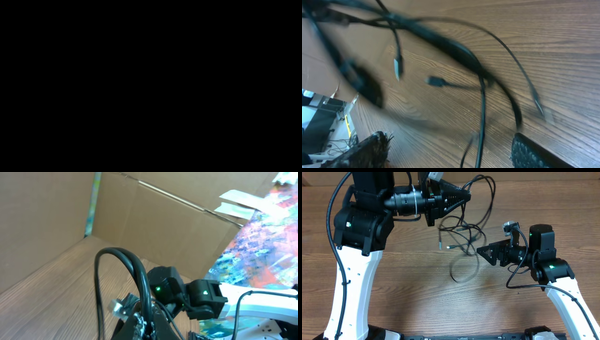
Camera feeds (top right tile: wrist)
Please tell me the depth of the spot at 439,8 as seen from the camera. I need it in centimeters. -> 67.0 centimeters, roughly.
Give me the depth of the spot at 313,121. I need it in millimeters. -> I'd say 2843 millimeters.
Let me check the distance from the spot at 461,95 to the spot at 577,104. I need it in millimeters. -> Close to 234 millimeters.
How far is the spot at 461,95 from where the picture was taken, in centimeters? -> Close to 41.1 centimeters.
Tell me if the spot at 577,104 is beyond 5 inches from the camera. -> Yes.
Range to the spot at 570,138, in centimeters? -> It's about 24.2 centimeters away.
